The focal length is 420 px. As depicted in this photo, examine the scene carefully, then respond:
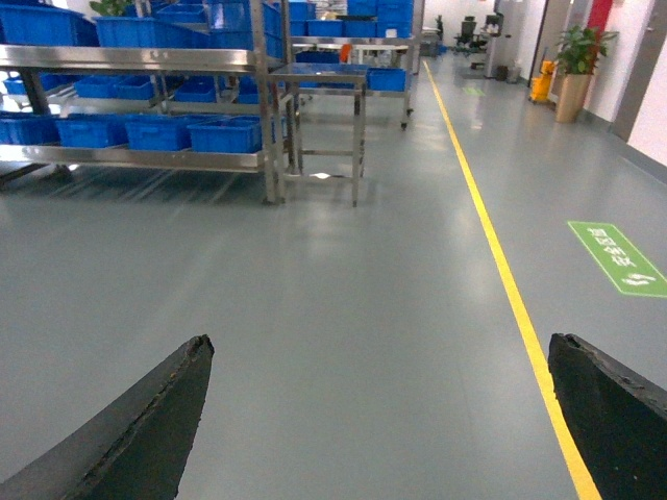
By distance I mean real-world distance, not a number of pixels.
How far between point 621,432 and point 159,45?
105.90 inches

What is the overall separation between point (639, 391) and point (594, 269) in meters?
2.306

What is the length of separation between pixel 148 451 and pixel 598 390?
0.086m

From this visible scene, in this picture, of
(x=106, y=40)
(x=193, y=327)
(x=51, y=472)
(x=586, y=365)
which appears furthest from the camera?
(x=106, y=40)

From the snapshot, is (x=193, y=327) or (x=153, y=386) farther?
(x=193, y=327)

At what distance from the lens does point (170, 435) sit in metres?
0.080

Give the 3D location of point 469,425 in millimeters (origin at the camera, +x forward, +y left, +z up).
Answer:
(1272, -392, -507)

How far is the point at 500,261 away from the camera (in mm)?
2102

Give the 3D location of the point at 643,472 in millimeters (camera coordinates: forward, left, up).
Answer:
(74, -54, -38)

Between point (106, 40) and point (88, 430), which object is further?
point (106, 40)

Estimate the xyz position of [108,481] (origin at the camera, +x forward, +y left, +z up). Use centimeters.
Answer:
(6.3, 3.5, -3.3)

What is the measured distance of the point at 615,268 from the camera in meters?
2.066

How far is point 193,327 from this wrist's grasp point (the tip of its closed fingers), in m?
1.676

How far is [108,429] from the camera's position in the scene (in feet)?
0.227

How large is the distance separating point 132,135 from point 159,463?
9.171ft

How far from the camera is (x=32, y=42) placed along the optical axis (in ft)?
7.123

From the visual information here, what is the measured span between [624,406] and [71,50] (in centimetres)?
279.5

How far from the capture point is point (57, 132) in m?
2.644

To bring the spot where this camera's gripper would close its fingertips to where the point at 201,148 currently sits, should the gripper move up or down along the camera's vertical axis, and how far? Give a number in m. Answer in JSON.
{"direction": "up", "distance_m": 0.668}

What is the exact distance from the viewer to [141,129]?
8.067 ft

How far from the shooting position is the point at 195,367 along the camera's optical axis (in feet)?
0.291

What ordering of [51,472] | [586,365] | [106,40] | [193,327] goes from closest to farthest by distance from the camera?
1. [51,472]
2. [586,365]
3. [193,327]
4. [106,40]

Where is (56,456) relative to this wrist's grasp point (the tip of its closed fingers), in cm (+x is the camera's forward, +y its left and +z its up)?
(-3.7, 5.3, -0.8)

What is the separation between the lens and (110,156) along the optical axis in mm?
2491

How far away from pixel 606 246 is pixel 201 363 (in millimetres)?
2624

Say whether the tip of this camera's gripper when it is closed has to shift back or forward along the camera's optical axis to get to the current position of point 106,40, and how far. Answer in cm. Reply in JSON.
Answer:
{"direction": "forward", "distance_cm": 211.5}
